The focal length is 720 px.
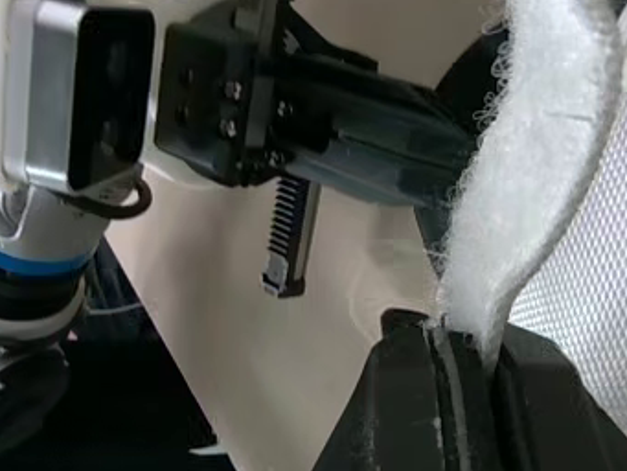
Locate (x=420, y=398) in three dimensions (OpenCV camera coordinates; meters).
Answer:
(0.010, 0.016, 0.068)

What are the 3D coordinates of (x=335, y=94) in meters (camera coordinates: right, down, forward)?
(0.006, -0.035, 0.181)

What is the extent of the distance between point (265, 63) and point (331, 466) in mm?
139

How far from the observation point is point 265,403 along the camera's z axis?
30.4 centimetres

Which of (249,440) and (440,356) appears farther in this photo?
(249,440)

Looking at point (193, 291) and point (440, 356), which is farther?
point (193, 291)

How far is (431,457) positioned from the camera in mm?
62

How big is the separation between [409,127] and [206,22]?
0.208 ft

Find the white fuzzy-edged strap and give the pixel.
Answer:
(548, 102)

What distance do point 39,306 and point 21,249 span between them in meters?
0.043

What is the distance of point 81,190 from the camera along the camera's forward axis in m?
0.167

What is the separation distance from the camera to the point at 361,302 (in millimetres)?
253

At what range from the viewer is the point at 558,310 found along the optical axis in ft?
0.533

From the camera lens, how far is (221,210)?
339mm

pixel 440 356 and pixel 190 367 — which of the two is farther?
pixel 190 367

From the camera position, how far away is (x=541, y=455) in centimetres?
6.1

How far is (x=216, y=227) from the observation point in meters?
0.344

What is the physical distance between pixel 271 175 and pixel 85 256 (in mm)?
160
